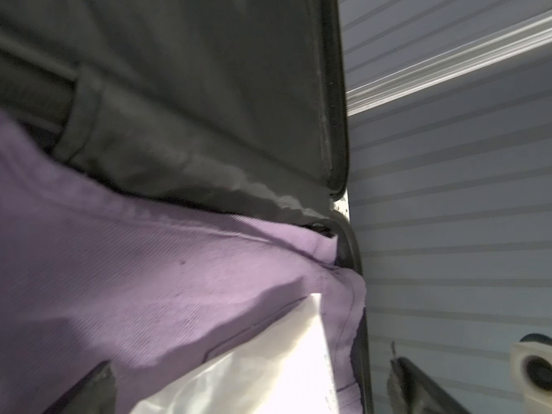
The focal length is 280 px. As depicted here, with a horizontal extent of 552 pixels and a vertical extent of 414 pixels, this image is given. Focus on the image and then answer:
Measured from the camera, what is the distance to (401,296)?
597 millimetres

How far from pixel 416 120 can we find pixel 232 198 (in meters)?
0.593

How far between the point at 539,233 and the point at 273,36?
529 millimetres

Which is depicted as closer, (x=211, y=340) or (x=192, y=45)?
(x=211, y=340)

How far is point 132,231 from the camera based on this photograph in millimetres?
110

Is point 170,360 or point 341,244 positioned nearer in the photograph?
point 170,360

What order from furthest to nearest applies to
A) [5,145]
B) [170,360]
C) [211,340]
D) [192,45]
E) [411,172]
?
[411,172]
[192,45]
[211,340]
[170,360]
[5,145]

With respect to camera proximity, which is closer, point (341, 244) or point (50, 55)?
point (50, 55)

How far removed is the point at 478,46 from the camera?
0.562 metres

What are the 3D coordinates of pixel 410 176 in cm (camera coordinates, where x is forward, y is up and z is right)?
(62.1, 6.0, 28.2)

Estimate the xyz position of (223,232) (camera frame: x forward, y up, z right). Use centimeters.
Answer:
(15.7, -1.4, -3.1)

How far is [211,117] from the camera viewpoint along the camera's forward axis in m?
0.170

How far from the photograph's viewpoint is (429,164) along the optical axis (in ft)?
1.980

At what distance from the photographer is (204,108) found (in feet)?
0.547

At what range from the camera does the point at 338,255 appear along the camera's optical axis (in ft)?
1.020

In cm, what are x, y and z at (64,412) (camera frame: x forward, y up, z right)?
(6.4, -4.9, -5.4)

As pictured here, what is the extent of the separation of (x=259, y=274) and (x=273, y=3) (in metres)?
0.246

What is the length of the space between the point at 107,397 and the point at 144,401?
32 millimetres

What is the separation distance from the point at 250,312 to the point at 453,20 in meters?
0.589

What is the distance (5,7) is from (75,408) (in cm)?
12.3

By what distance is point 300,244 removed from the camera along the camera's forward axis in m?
0.244

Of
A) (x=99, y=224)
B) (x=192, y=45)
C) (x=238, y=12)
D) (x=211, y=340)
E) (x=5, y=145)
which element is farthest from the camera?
(x=238, y=12)

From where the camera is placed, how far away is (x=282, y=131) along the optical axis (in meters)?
0.240
